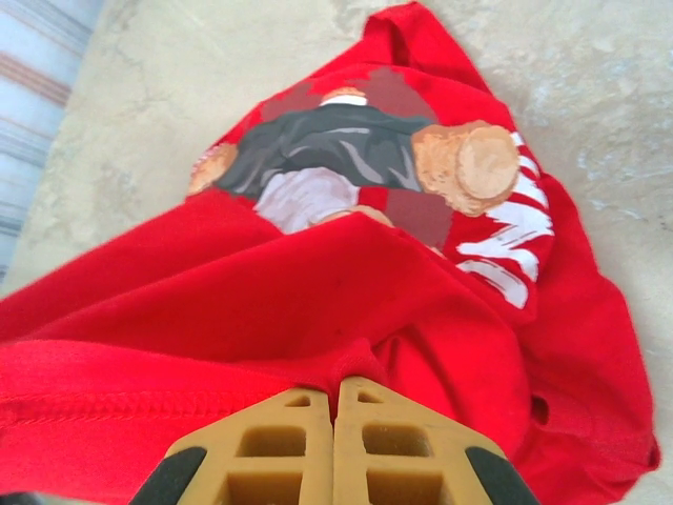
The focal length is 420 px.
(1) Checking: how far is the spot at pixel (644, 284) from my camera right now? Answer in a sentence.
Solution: The range from the camera to the spot at pixel (644, 284) is 22 centimeters.
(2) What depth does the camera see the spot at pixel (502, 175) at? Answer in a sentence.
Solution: Seen from the camera, the spot at pixel (502, 175) lies at a depth of 24 centimeters.
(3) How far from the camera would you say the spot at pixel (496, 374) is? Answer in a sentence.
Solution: Along the camera's viewing axis, the spot at pixel (496, 374) is 19 centimeters out.
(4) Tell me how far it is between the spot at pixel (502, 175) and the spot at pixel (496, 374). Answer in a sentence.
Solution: The 3D distance between the spot at pixel (502, 175) and the spot at pixel (496, 374) comes to 11 centimeters.
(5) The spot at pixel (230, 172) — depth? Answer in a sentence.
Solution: The spot at pixel (230, 172) lies at roughly 37 centimeters from the camera.
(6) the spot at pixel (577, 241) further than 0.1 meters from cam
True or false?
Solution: True
